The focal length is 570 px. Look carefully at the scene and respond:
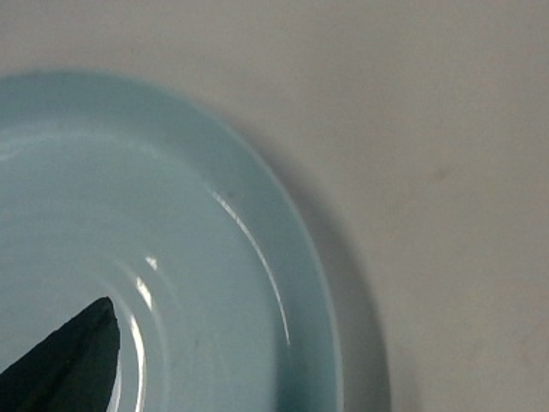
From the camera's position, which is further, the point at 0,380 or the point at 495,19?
the point at 495,19

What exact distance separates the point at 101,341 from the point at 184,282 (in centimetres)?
6.9

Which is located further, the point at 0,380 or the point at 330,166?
the point at 330,166

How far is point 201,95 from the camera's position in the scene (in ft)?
0.604

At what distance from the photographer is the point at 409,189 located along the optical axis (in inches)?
6.38

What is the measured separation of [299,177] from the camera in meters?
0.168

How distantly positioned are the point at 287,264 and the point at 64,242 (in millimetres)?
69

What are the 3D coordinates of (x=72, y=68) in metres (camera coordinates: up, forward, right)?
(0.043, 0.180, -0.063)

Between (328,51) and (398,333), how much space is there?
9.1 centimetres

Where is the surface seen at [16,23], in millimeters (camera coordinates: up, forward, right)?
(67, 212, -95)

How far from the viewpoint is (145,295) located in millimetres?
162

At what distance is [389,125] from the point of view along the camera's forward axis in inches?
6.70

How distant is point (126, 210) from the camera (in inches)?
6.79

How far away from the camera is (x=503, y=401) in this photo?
0.461 ft

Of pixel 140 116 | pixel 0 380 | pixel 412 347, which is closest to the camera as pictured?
pixel 0 380

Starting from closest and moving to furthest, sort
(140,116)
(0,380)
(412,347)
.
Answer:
(0,380) < (412,347) < (140,116)

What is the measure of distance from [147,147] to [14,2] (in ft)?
0.297

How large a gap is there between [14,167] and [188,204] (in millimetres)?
62

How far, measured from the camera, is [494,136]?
6.44 inches

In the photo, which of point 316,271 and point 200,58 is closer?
point 316,271

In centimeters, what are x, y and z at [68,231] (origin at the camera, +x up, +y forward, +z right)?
(-0.8, 17.4, -6.2)

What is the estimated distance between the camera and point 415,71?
0.575 feet
